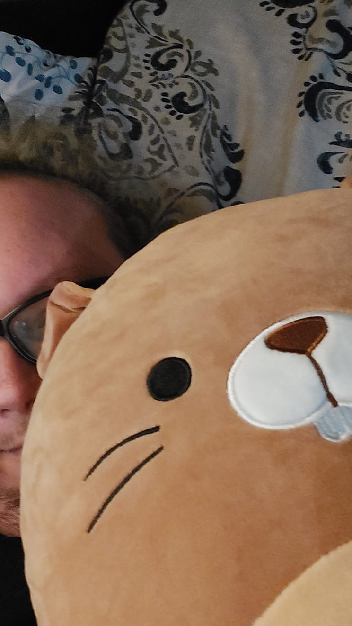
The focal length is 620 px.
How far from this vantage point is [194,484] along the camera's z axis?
302 mm

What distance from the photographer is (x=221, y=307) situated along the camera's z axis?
1.18ft

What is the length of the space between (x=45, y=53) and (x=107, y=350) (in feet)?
3.04

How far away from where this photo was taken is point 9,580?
0.75m

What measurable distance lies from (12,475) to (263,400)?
602 millimetres

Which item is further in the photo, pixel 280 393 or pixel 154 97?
pixel 154 97

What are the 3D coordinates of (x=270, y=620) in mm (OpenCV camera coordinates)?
(43, 137, 265)

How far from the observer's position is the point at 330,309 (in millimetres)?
349

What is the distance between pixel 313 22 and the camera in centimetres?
110

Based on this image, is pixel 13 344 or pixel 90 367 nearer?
pixel 90 367

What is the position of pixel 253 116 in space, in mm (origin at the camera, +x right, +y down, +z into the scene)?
(128, -320, 1056)

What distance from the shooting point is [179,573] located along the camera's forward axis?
0.29 meters

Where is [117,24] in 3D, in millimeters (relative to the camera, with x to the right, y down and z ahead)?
(-101, -493, 1121)

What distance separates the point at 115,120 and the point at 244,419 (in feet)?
2.71

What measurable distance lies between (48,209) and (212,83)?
0.37 m

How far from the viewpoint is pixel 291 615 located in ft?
0.86

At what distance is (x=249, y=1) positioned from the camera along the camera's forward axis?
3.67ft

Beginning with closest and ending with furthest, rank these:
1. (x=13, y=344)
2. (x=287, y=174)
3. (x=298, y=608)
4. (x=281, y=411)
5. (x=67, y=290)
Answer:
(x=298, y=608)
(x=281, y=411)
(x=67, y=290)
(x=13, y=344)
(x=287, y=174)

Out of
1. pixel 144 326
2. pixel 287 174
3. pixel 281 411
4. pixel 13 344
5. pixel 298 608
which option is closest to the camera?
pixel 298 608

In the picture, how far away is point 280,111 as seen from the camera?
3.45 ft

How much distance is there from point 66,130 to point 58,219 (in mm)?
255

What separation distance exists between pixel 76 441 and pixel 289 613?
152 mm
